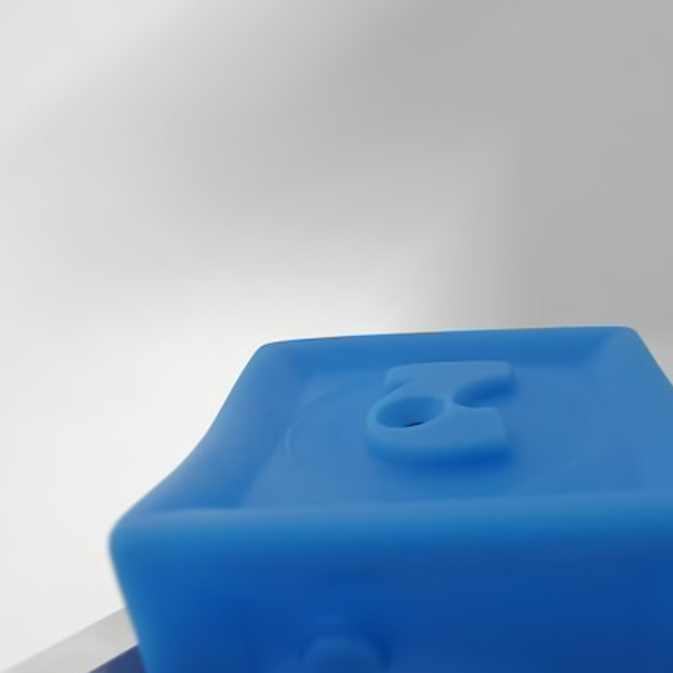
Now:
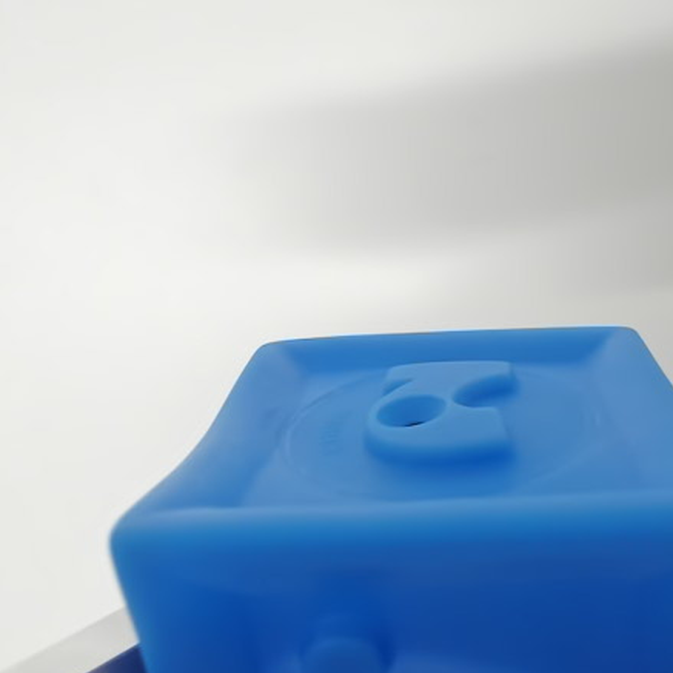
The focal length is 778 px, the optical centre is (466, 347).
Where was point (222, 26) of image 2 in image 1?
[40, 428]
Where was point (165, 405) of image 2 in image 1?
out of view
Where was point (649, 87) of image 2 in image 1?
[575, 291]
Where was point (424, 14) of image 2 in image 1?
[263, 321]
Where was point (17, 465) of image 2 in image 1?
out of view
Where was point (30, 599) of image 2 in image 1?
out of view
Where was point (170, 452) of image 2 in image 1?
out of view
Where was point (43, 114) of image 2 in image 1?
out of view
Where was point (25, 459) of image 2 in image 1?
out of view
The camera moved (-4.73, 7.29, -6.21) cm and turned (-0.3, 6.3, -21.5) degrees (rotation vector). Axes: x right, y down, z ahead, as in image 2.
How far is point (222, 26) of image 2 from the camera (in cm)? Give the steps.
Match in image 1: (40, 428)
Lens distortion: small
Corrected for the turn = (40, 428) rotated by (0.3, -6.3, 21.5) degrees = (-76, 240)
Parallax in x = -76 - 222 = -298 px
Pixels from centre = -76 - 466 = -542 px
Depth = (focal length * move right - pixels from centre * move ahead) / parallax = (778 * (-4.73) - (-542) * (-6.21)) / (-298) = (-3679.94 - 3365.82) / (-298) = -7045.76 / (-298) = 23.6 cm
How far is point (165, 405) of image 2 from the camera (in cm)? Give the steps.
Match in image 1: out of view, so can't triangulate
Depth ≈ 27.3 cm
